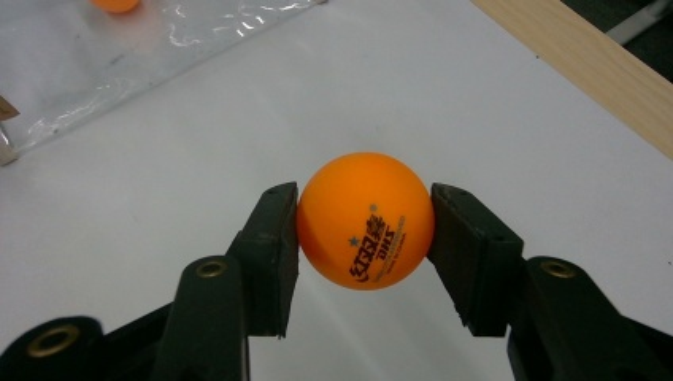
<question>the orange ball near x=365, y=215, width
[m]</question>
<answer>0.034</answer>
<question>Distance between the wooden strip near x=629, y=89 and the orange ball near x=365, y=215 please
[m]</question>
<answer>0.326</answer>
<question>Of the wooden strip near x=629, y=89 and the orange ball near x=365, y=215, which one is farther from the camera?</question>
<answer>wooden strip</answer>
